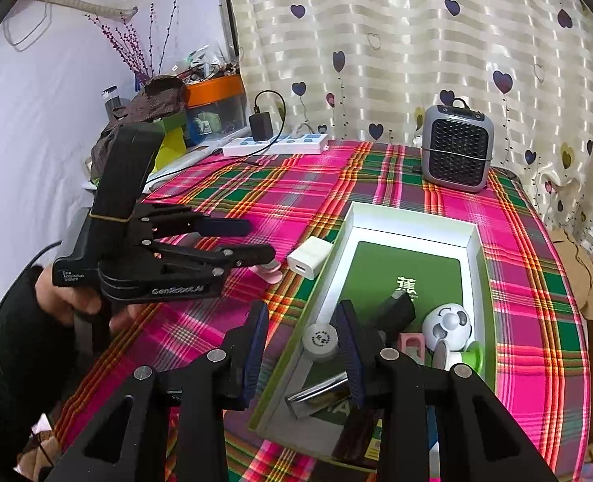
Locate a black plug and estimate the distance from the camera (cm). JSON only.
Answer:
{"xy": [261, 125], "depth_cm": 53.1}

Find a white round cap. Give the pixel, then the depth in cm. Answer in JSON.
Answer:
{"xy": [321, 340], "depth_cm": 16.9}

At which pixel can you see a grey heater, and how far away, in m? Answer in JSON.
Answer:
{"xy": [457, 155], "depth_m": 0.304}

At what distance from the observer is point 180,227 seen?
213 mm

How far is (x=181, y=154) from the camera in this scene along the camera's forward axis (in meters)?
0.690

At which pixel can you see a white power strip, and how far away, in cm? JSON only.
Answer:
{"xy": [277, 145], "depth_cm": 52.7}

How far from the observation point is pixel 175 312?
0.753 feet

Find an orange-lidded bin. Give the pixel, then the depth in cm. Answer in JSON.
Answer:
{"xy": [214, 94], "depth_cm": 66.9}

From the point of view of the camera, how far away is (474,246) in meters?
0.214

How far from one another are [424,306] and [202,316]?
0.680 ft

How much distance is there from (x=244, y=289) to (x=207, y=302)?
0.041m

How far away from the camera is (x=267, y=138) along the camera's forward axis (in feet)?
1.820

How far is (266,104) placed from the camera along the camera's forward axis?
0.728 meters

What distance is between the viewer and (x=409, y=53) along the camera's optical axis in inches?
18.37

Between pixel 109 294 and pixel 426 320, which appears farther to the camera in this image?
pixel 426 320

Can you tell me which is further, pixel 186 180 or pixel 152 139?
pixel 186 180

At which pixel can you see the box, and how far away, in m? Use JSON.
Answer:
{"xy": [344, 232], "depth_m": 0.251}

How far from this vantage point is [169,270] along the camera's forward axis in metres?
0.143

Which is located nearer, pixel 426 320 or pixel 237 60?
pixel 426 320

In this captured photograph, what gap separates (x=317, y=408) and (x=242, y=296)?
0.435ft

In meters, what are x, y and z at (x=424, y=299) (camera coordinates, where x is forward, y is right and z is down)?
(0.200, 0.116, 0.053)

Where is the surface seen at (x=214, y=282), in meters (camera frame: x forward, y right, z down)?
(0.150, -0.052, 0.026)

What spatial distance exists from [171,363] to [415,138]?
0.728 m
